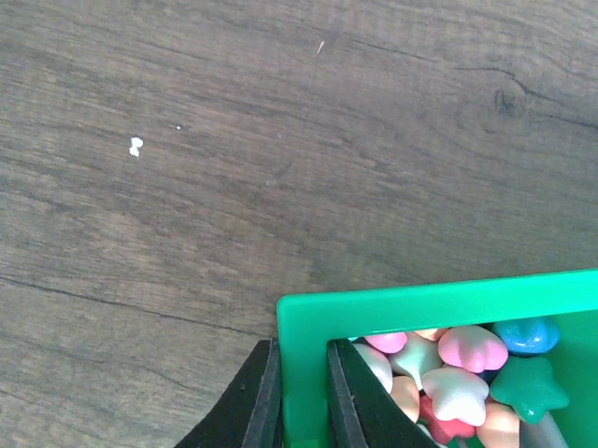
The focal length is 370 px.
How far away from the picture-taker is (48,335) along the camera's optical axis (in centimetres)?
14.6

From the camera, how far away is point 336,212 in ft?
0.543

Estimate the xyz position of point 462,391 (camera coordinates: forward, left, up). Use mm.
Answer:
(135, -59, -61)

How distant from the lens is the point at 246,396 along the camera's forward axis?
0.206ft

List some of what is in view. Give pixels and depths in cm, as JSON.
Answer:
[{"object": "candies", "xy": [448, 369], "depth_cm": 14.1}, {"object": "green tray", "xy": [420, 302], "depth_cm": 9.0}]

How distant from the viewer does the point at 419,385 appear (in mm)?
143

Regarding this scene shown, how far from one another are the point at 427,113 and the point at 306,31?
0.069 metres

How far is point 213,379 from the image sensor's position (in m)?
0.153

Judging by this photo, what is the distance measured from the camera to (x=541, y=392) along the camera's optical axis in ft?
0.449

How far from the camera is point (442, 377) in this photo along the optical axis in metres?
0.139

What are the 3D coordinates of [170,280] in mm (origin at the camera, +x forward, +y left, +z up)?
(154, 56, -22)

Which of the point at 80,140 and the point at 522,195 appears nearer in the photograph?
the point at 80,140

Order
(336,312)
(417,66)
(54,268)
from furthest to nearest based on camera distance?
(417,66)
(54,268)
(336,312)

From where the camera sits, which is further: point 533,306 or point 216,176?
point 216,176

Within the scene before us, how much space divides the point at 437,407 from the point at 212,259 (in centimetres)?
10.6

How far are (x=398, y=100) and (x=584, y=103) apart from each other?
0.101 metres

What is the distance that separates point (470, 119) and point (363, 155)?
0.191 ft

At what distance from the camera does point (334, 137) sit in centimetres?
16.8
